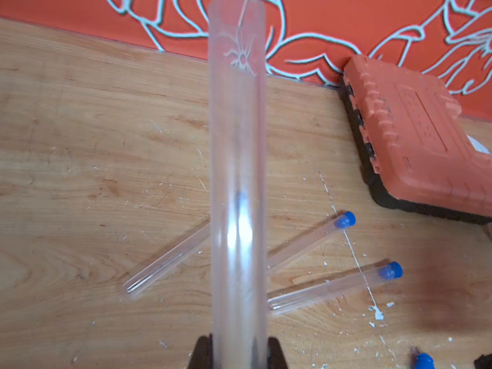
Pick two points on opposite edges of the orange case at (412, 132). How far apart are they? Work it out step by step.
Real size ≈ 27.7 cm
Opposite edges: (362, 55), (465, 212)
Size in the image = sqrt((465 - 362)^2 + (212 - 55)^2) = 188 px
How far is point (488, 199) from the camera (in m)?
0.349
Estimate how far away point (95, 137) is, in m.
0.311
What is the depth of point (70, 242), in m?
0.242
